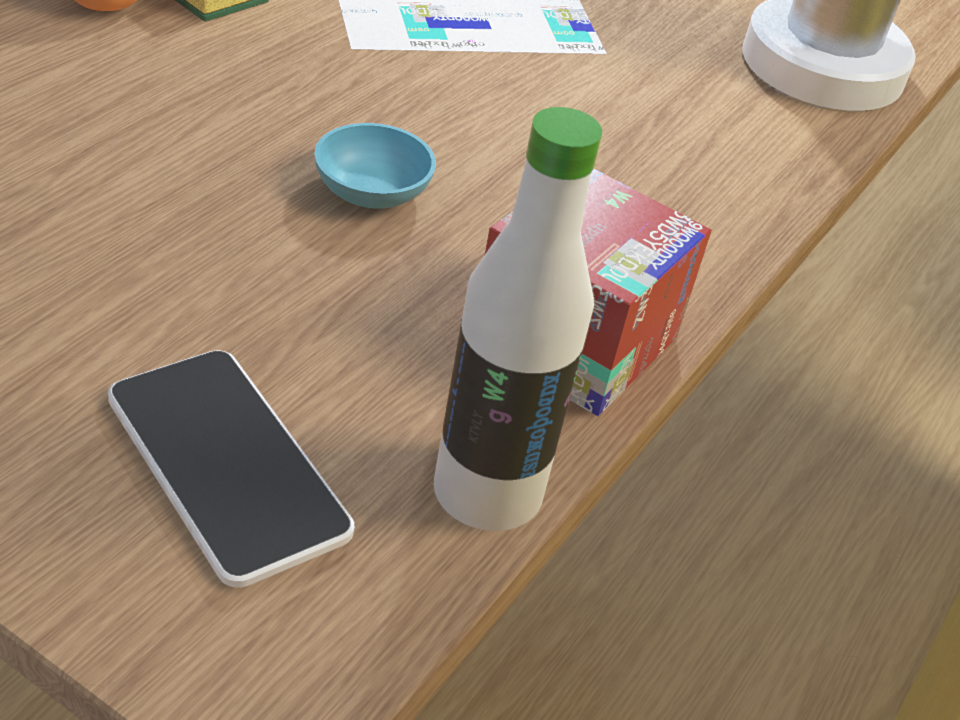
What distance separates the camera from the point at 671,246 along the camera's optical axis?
2.446 ft

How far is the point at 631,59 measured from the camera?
3.519 ft

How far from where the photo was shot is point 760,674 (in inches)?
63.56

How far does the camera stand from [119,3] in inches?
39.04

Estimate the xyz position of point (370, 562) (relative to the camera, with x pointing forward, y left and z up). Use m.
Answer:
(0.661, 0.055, -0.102)

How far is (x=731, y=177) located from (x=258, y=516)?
0.475m

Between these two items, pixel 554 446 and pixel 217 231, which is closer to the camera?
pixel 554 446

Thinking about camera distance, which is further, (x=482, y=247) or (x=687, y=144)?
(x=687, y=144)

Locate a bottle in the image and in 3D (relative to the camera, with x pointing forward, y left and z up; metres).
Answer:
[521, 336], at (0.595, -0.019, 0.011)

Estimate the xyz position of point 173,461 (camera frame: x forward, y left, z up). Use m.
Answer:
(0.681, 0.159, -0.053)

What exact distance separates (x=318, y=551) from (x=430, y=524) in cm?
6.3

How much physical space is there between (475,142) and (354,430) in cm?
30.6

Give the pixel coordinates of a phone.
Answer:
(230, 467)

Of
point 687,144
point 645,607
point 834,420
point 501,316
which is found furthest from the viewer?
point 834,420

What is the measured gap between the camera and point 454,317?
0.808 m

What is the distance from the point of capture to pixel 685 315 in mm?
841

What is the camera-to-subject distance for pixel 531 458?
0.654 meters

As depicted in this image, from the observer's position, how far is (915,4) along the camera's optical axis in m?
1.223

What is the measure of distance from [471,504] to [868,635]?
1.158m
